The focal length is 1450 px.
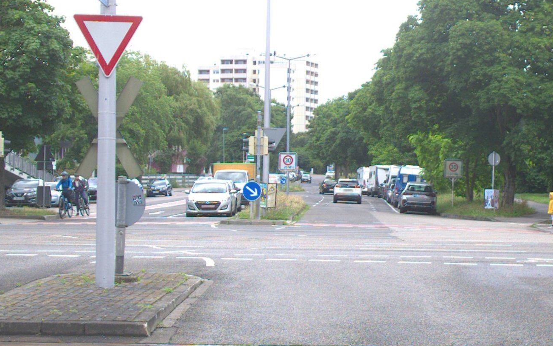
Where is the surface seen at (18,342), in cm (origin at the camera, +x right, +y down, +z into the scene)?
(-238, 155, 1342)

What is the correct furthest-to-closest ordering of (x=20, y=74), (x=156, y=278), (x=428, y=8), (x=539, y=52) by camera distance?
(x=428, y=8) > (x=539, y=52) > (x=20, y=74) > (x=156, y=278)

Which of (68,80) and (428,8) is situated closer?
(68,80)

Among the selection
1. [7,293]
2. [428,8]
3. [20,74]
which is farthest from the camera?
[428,8]

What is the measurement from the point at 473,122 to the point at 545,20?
19.4 feet

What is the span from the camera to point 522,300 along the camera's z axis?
1696 cm

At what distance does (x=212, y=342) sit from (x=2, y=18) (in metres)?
41.3

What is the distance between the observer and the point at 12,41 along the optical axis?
5201 cm

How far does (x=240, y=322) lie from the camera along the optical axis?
14761 millimetres

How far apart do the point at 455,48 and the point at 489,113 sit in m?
3.59

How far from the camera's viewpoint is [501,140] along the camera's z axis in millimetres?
68190

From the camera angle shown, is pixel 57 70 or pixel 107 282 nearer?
pixel 107 282

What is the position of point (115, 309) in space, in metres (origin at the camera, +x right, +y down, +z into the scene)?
(-1.66, 1.39, 14.95)

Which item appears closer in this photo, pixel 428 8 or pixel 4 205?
pixel 4 205

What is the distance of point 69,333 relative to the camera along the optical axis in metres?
13.7

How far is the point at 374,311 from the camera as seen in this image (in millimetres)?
15724

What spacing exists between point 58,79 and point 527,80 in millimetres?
22029

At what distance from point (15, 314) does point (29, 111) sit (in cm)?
3742

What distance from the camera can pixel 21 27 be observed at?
52.1 m

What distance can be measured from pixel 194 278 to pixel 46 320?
5.01 meters

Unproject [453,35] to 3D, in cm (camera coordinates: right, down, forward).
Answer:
(815, -628, 6716)

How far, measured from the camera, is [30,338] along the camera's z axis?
44.5 feet

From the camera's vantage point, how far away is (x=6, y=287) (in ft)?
58.2
